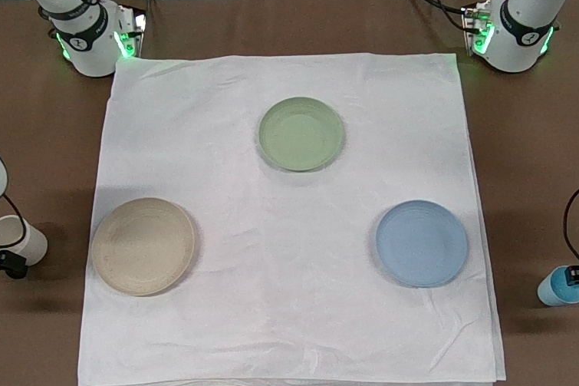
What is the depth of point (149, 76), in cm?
128.5
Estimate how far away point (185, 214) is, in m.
1.124
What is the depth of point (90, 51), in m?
1.227
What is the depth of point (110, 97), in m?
1.256
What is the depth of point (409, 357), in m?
1.030
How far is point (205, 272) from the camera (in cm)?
109.8
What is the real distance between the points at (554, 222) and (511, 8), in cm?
49.2
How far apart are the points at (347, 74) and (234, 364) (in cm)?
75.3
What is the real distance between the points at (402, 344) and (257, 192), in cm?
46.2
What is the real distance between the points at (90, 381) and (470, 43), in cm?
119.6
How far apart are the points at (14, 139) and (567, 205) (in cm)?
132.3
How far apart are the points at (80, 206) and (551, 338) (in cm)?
107.3
